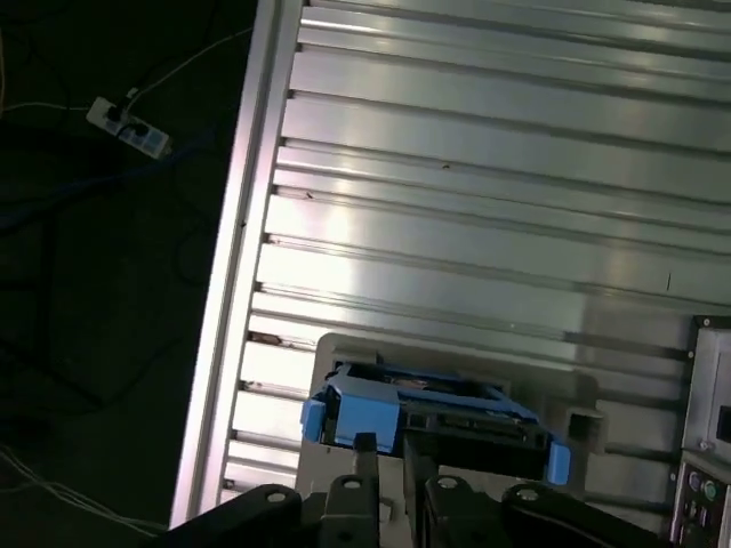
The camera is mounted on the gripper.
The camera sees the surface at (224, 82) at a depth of 1.23m.
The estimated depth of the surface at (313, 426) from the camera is 0.20m.
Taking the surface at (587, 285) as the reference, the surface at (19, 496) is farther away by 0.86m.
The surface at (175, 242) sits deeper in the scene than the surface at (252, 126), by 0.85m.
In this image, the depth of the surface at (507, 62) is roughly 0.36m.
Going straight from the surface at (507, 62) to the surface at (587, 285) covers 0.19m.
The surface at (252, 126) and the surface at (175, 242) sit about 0.95m from each other.
